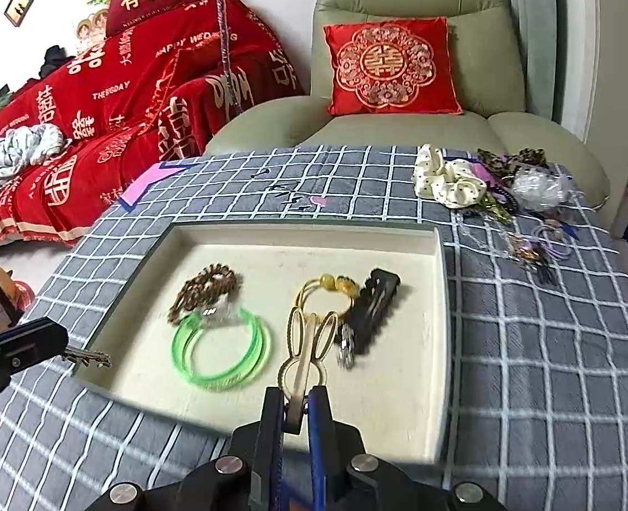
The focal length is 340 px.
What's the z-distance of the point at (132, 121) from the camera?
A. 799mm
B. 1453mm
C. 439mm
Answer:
B. 1453mm
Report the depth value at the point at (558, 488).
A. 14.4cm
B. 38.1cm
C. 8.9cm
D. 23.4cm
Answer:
A. 14.4cm
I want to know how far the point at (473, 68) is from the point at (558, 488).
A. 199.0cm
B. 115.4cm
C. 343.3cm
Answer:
B. 115.4cm
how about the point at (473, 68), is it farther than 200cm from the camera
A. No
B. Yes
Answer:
A. No
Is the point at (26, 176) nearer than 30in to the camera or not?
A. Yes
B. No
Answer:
B. No
